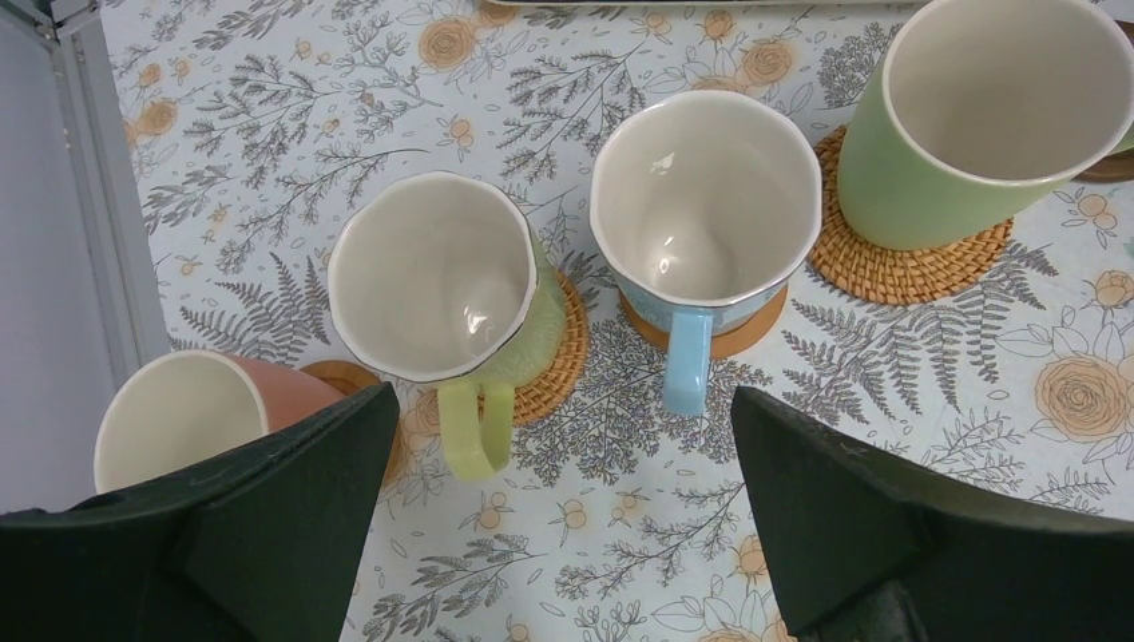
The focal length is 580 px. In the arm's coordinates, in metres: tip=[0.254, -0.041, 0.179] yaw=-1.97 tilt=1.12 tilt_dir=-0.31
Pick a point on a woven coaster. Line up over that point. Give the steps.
Woven coaster: at (544, 393)
Going straight down, the gripper lands at: (623, 433)
Offset right in the picture: about -0.042 m
Offset up in the picture: about 0.022 m
Picture right, in the arm's axes = (cos(yaw), sin(yaw)) = (cos(-1.97), sin(-1.97)) = (-0.389, -0.921)
Picture up, in the arm's axes = (-sin(yaw), cos(yaw)) = (0.921, -0.389)
Move = offset right * picture right + offset up * picture up = -0.042 * (-0.389, -0.921) + 0.022 * (0.921, -0.389) = (0.037, 0.030) m
New position = tip + move = (0.254, -0.041) + (0.037, 0.030) = (0.291, -0.011) m
Distance to move = sqrt(0.037^2 + 0.030^2) = 0.048 m
Lined up before moving (within 0.02 m)? 0.048 >= 0.02, so no
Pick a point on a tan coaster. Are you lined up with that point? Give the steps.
Tan coaster: at (734, 347)
Going straight down, the gripper lands at: (623, 433)
Offset right in the picture: about 0.061 m
Offset up in the picture: about 0.044 m
Picture right, in the arm's axes = (cos(yaw), sin(yaw)) = (cos(-1.97), sin(-1.97)) = (-0.389, -0.921)
Picture up, in the arm's axes = (-sin(yaw), cos(yaw)) = (0.921, -0.389)
Move = offset right * picture right + offset up * picture up = 0.061 * (-0.389, -0.921) + 0.044 * (0.921, -0.389) = (0.017, -0.073) m
New position = tip + move = (0.254, -0.041) + (0.017, -0.073) = (0.271, -0.114) m
Distance to move = sqrt(0.017^2 + (-0.073)^2) = 0.075 m
Lined up (within 0.02 m)? 0.075 >= 0.02, so no
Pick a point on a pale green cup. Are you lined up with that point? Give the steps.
Pale green cup: at (994, 110)
Going straight down, the gripper lands at: (623, 433)
Offset right in the picture: about 0.169 m
Offset up in the picture: about 0.131 m
Picture right, in the arm's axes = (cos(yaw), sin(yaw)) = (cos(-1.97), sin(-1.97)) = (-0.389, -0.921)
Picture up, in the arm's axes = (-sin(yaw), cos(yaw)) = (0.921, -0.389)
Move = offset right * picture right + offset up * picture up = 0.169 * (-0.389, -0.921) + 0.131 * (0.921, -0.389) = (0.055, -0.207) m
New position = tip + move = (0.254, -0.041) + (0.055, -0.207) = (0.309, -0.248) m
Distance to move = sqrt(0.055^2 + (-0.207)^2) = 0.214 m
Lined up (within 0.02 m)? 0.214 >= 0.02, so no
